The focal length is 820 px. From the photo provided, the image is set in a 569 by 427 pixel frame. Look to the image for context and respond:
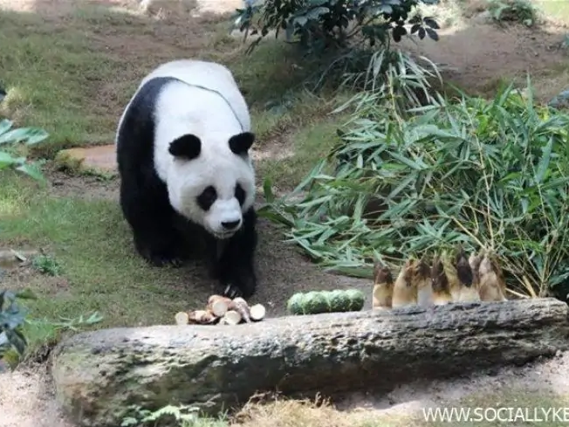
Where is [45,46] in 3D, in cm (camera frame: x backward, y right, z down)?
(-851, -248, -173)

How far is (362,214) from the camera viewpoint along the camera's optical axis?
18.6 ft

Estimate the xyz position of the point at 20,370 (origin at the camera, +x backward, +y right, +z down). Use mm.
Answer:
(-3932, -1269, 755)

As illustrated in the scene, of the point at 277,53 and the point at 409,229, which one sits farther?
the point at 277,53

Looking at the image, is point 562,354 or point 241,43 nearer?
point 562,354

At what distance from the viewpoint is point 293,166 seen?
670cm

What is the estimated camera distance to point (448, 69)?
323 inches

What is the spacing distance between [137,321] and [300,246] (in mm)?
1490

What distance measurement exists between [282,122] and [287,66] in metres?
1.10

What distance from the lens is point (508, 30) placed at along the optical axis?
31.3 feet

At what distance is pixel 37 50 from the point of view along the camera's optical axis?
8349 mm

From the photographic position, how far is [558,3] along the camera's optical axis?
10.0m

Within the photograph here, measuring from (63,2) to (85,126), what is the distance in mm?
3553

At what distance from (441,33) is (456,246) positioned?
5.12 m

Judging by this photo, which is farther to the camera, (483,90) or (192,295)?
(483,90)

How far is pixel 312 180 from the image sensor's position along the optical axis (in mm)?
6081

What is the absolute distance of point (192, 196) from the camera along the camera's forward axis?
4.71 m

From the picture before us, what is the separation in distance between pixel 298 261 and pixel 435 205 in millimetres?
962

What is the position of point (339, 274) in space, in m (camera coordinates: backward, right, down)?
(-5.14, 0.34, 0.38)

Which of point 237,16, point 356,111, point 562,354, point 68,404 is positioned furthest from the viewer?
point 237,16

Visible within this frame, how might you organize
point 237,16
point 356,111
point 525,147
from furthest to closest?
point 237,16, point 356,111, point 525,147

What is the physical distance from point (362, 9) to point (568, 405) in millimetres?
4851

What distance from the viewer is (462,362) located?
3.93 metres
